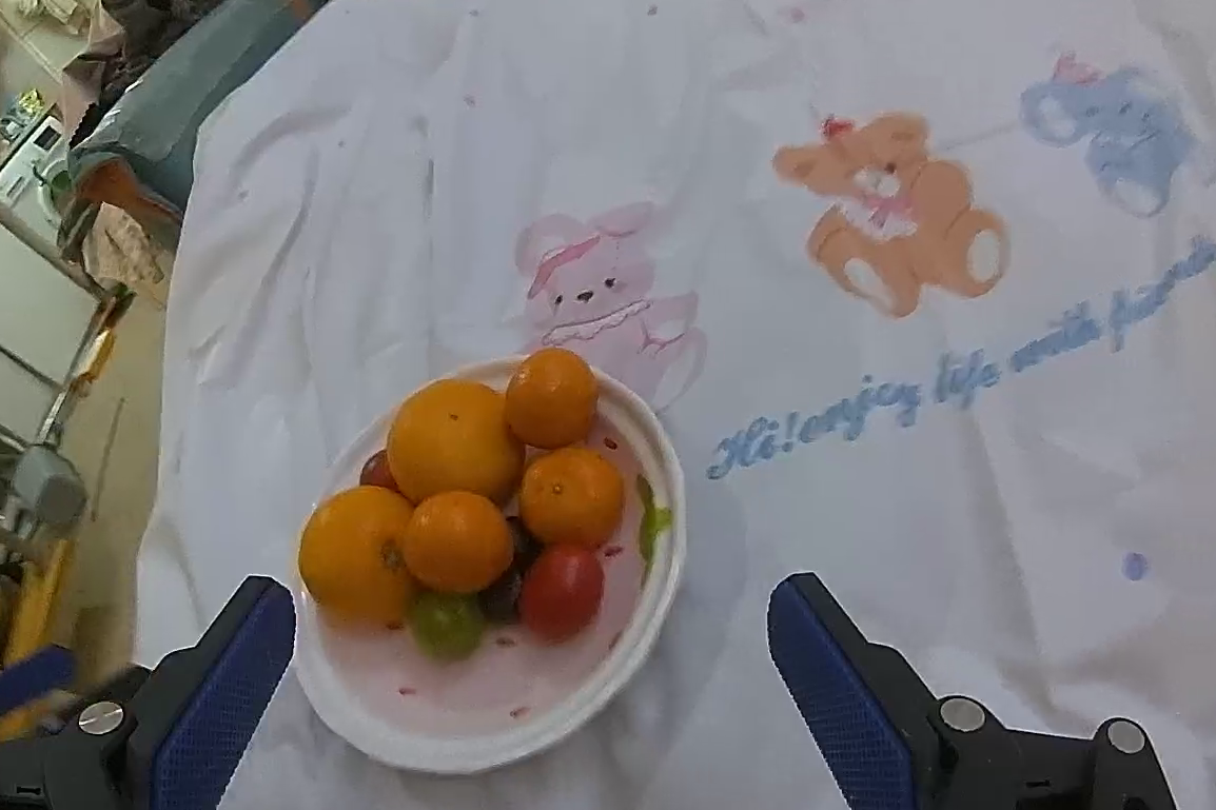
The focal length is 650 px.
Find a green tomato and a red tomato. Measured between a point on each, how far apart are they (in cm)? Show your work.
Green tomato: at (447, 623), depth ≈ 25.8 cm
Red tomato: at (563, 591), depth ≈ 24.2 cm
Difference in the image plane ≈ 5.1 cm
Depth difference = 25.8 - 24.2 = 1.6 cm
Straight-line distance = √(difference in the image plane² + depth difference²) = √(5.1² + 1.6²) = 5.3 cm
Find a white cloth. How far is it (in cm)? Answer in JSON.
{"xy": [874, 549], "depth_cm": 20.6}
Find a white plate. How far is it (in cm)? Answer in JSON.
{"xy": [452, 733], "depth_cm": 23.5}
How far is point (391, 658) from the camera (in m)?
0.281
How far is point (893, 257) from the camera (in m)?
0.259
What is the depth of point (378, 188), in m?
0.488
